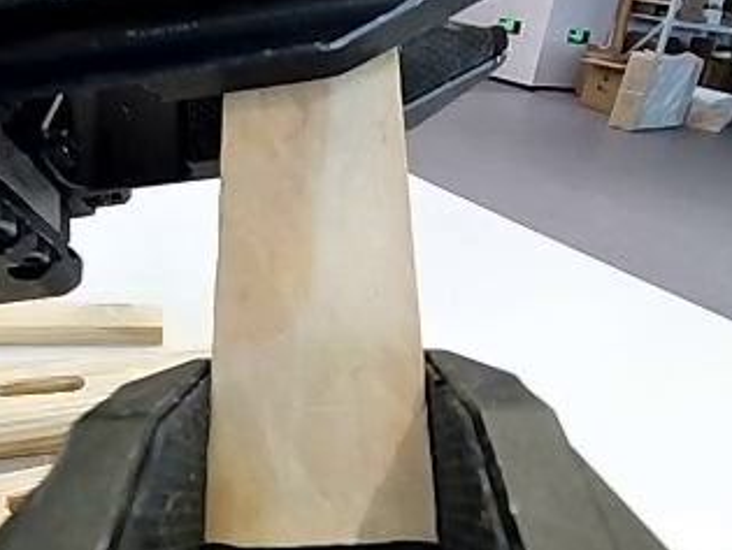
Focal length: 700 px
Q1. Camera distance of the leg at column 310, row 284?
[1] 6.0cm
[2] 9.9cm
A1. 2

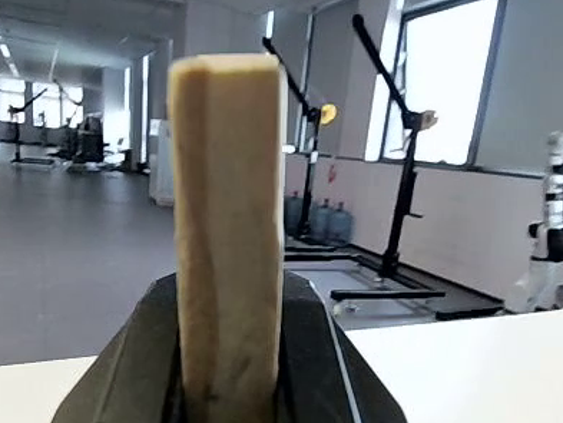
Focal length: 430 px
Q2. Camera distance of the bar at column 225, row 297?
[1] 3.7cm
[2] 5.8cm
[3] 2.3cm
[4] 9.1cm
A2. 2

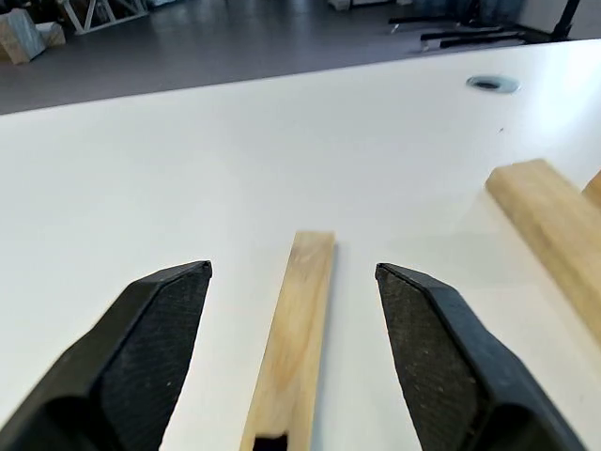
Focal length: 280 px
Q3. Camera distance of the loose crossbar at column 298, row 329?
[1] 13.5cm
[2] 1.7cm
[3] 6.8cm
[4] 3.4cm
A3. 1

